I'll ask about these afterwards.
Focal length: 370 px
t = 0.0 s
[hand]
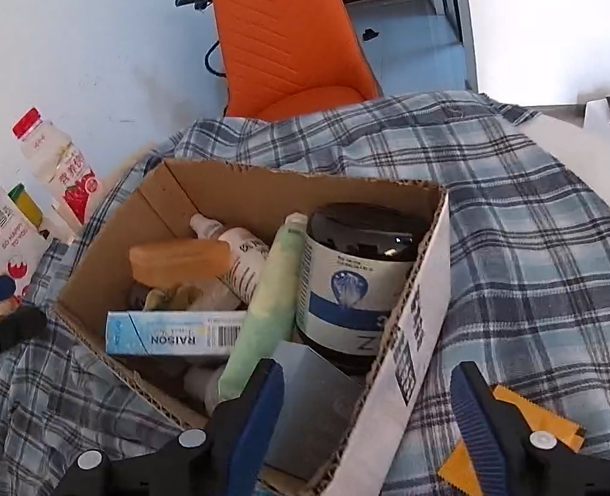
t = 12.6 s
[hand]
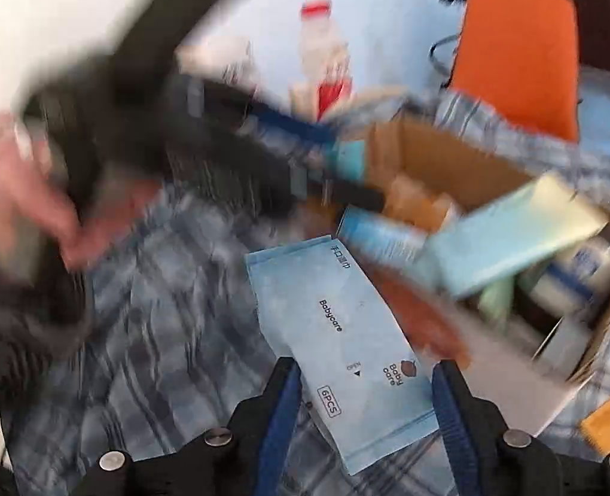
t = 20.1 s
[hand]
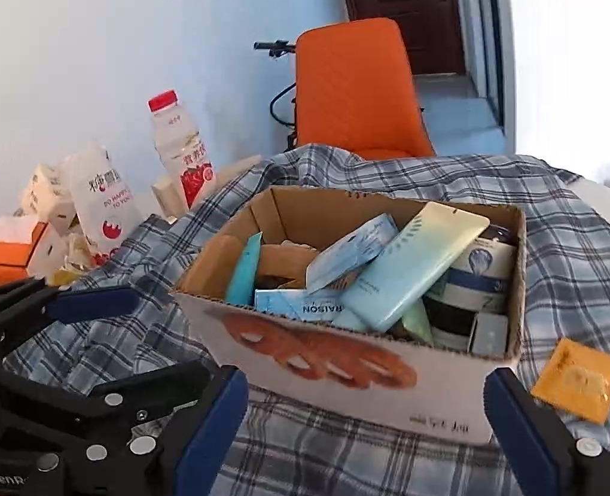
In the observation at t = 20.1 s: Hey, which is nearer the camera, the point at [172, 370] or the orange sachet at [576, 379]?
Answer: the point at [172, 370]
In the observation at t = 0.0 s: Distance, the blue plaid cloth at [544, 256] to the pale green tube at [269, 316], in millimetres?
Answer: about 167 millimetres
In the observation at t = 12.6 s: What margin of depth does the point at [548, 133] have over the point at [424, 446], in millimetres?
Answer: about 676 millimetres
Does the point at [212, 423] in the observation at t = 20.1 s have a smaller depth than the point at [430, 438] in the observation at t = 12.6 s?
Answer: yes
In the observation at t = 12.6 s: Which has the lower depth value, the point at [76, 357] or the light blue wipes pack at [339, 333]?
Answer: the light blue wipes pack at [339, 333]
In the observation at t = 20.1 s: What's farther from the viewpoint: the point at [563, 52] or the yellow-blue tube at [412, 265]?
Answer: the point at [563, 52]
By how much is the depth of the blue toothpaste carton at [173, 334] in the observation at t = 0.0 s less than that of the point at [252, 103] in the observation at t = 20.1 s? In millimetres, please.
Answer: 1535 millimetres
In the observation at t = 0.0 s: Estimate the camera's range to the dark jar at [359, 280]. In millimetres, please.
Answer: about 130 millimetres
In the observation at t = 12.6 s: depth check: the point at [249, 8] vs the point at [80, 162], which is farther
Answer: the point at [249, 8]
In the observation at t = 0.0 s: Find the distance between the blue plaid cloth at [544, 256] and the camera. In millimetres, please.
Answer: about 191 millimetres
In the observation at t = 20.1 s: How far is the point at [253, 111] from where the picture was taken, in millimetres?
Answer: about 1710 millimetres
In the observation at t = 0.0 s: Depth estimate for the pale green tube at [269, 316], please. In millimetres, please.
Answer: about 154 millimetres
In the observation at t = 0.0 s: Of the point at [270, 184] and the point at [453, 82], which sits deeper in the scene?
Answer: the point at [453, 82]
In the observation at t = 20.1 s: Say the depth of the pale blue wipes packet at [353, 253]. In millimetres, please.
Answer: about 206 millimetres
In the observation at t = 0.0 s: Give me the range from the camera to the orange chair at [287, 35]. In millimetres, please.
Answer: about 890 millimetres
